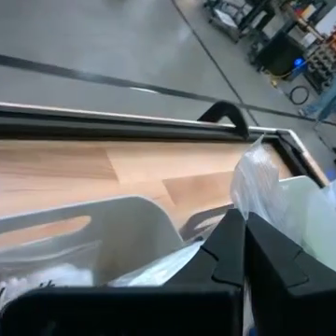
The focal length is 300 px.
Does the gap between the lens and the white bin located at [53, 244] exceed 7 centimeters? yes
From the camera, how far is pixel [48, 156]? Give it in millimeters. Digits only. 276
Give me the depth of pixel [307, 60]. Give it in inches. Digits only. 164.4
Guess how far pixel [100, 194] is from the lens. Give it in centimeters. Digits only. 28.2
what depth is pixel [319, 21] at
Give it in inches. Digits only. 159.6
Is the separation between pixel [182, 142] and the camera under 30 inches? yes
